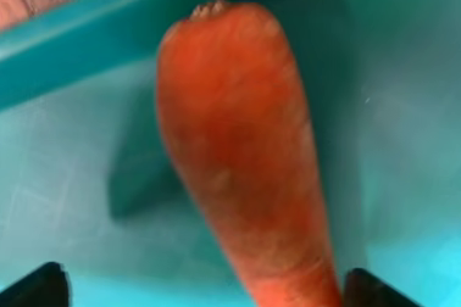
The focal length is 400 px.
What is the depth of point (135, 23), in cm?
8.8
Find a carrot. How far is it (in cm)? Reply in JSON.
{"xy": [231, 95], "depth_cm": 7.0}
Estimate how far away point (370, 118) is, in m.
0.10
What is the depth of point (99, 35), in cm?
9.0
